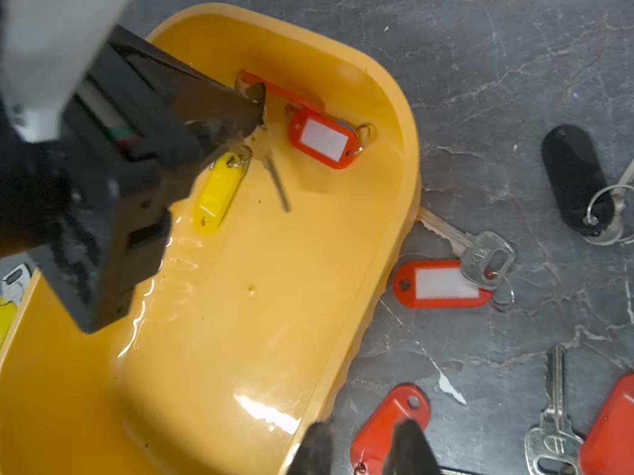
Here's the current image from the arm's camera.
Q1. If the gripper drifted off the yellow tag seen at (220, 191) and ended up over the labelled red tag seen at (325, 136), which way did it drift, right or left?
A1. right

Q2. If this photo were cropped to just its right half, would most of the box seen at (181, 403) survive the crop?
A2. no

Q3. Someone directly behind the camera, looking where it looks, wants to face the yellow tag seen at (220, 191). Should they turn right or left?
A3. left

